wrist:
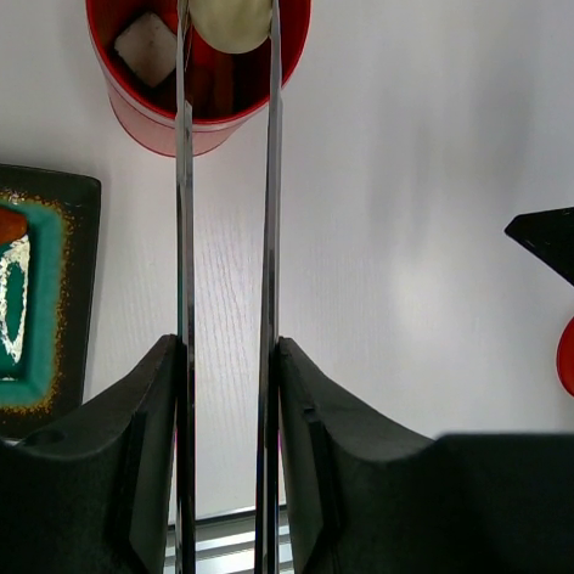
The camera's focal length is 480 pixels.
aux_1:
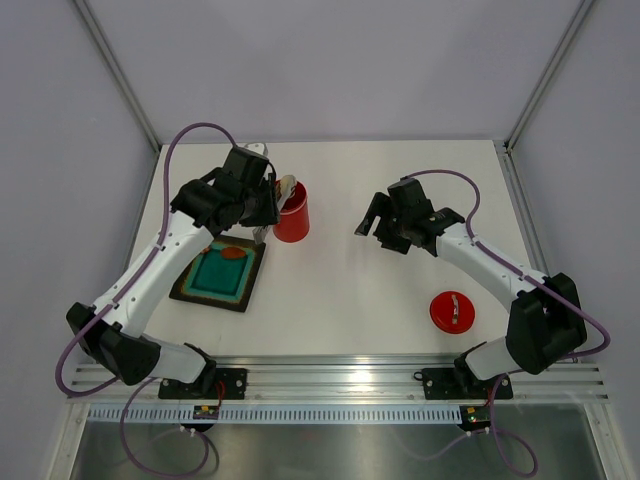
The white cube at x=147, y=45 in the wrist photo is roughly 3.8 centimeters across.
